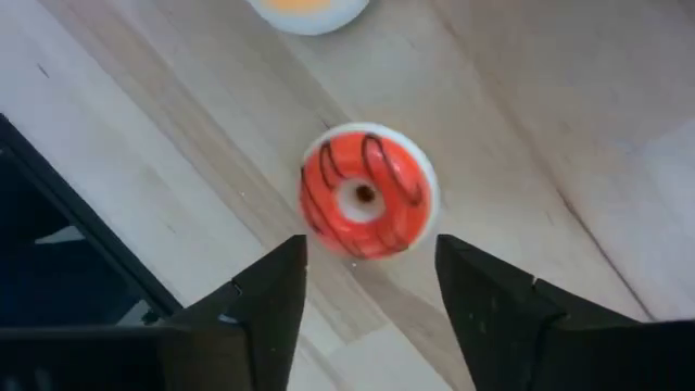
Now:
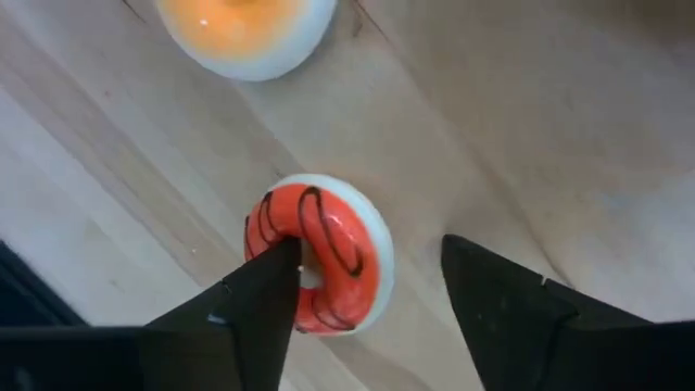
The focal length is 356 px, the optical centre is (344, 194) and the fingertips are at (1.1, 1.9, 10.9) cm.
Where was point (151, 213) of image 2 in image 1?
[205, 159]
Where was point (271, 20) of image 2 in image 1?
out of view
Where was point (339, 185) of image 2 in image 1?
[392, 132]
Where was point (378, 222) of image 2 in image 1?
[427, 164]
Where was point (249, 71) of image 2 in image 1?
[305, 24]
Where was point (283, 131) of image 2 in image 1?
[331, 84]
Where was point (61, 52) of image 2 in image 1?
[135, 15]
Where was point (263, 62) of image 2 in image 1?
[319, 17]
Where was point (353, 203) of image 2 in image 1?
[408, 148]
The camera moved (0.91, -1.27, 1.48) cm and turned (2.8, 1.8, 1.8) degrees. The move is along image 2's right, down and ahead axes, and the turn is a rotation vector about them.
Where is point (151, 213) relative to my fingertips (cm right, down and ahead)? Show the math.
Same point in image 1: (205, 159)
Lens distortion: small
Corrected for the turn = (205, 159) rotated by (-2.8, -1.8, -1.8) degrees = (192, 181)
Disparity in x = 192 - 151 = 41 px
Pixels from centre = 192 - 344 = -152 px
Depth = (focal length * move right - pixels from centre * move ahead) / disparity = (356 * 0.91 - (-152) * 1.48) / 41 = (323.96 - (-224.96)) / 41 = 548.92 / 41 = 13.4 cm
Right of the camera = (x - centre x) * depth / focal length = (151 - 344) * 13.4 / 356 = -7.3 cm
Down from the camera = (y - centre y) * depth / focal length = (213 - 194) * 13.4 / 356 = 0.7 cm
Offset = (right, down, depth) - fingertips = (-7.3, 0.7, 13.4) - (1.1, 1.9, 10.9) = (-8.4, -1.2, 2.5) cm
Is that point where the fingertips would close? no
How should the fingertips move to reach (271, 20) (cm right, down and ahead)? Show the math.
Same point in image 1: out of view, so can't triangulate
Estimated depth: about 8.3 cm
Right of the camera = (x - centre x) * depth / focal length = (271 - 344) * 8.3 / 356 = -1.7 cm
Down from the camera = (y - centre y) * depth / focal length = (20 - 194) * 8.3 / 356 = -4.1 cm
Offset = (right, down, depth) - fingertips = (-1.7, -4.1, 8.3) - (1.1, 1.9, 10.9) = (-2.8, -6.0, -2.6) cm
Is that point where the fingertips would close? no
